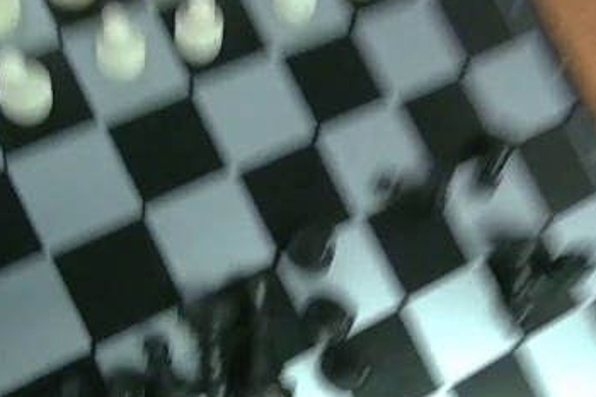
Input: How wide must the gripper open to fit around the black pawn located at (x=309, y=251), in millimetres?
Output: 14 mm
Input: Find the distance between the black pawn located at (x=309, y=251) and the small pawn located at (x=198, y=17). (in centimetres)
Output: 8.1 cm
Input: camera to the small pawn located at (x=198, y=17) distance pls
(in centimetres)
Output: 21.0 cm
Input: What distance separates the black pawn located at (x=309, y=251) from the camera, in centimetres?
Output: 21.2 cm
